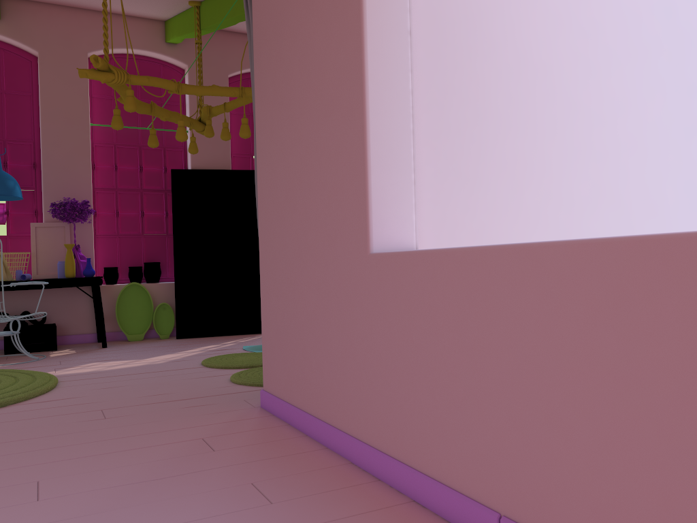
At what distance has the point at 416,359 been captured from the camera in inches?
87.6

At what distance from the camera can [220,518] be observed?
2.13 m

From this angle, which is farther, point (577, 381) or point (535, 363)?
point (535, 363)

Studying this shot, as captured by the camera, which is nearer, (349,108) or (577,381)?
(577,381)

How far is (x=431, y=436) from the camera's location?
2151 millimetres

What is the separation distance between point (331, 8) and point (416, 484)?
208cm

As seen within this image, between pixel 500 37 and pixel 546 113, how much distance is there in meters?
0.45

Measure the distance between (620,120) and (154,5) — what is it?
542 centimetres

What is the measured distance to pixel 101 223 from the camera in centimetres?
774

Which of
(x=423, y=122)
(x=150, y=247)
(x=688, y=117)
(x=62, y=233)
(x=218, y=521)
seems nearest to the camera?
(x=218, y=521)

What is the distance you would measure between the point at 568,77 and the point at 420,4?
0.94 meters

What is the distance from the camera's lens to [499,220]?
2937 millimetres

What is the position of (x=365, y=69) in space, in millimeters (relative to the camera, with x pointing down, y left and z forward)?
(-832, -72, 2519)

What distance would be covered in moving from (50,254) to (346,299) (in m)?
5.71

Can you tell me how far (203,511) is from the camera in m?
2.20

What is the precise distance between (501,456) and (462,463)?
0.21m

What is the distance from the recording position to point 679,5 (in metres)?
3.57

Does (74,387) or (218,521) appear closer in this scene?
(218,521)

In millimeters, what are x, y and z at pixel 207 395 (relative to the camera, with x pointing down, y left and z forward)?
(878, 968, 4158)

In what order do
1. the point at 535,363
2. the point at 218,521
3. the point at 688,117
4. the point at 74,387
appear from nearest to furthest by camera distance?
the point at 535,363 < the point at 218,521 < the point at 688,117 < the point at 74,387

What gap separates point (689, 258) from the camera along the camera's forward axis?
1.28 meters

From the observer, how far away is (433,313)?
2116 millimetres

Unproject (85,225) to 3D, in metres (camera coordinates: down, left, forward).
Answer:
(-0.53, 3.25, 7.45)
